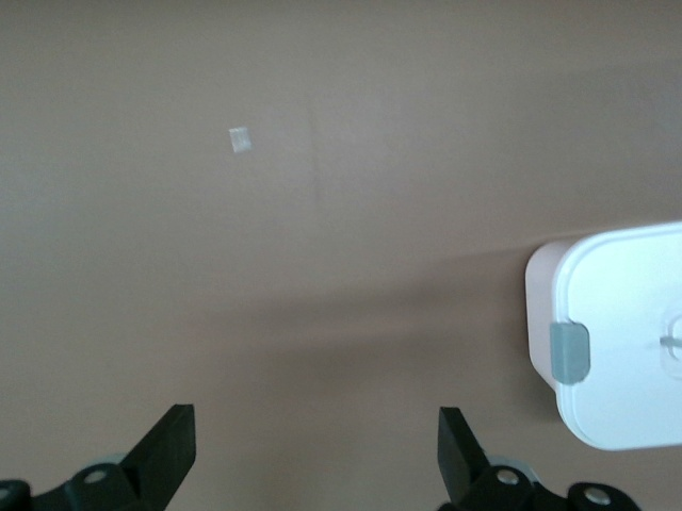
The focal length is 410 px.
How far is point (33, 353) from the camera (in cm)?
58.9
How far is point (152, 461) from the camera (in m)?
0.121
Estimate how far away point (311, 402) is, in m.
0.610
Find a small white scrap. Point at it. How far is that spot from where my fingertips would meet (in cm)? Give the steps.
Where the fingertips would meet: at (318, 416), depth: about 16.4 cm
Small white scrap: at (240, 139), depth: about 55.0 cm
Ahead = object depth - fingertip depth = 55.0 - 16.4 = 38.6 cm
Right of the fingertips: about -12.9 cm
Down from the fingertips: about -22.3 cm
Straight-line distance = sqrt(ahead^2 + right^2 + down^2) = sqrt(38.6^2 + (-12.9)^2 + (-22.3)^2) = 46.4 cm
